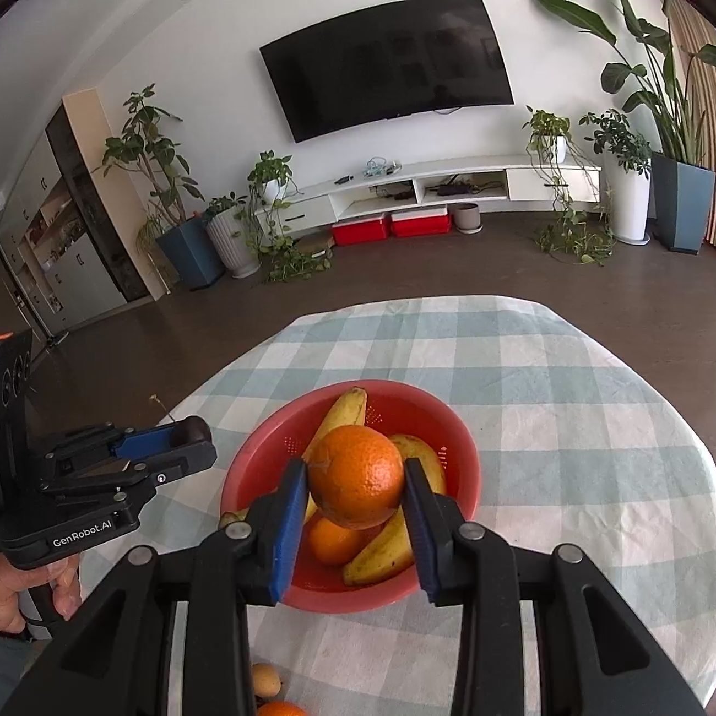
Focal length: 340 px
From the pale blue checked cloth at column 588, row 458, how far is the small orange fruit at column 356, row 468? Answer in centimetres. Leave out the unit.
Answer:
24.2
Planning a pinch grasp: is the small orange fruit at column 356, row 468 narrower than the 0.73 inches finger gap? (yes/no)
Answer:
No
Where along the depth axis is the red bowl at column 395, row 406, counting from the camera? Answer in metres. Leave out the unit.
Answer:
0.285
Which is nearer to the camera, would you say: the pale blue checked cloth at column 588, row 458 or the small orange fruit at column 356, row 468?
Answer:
small orange fruit
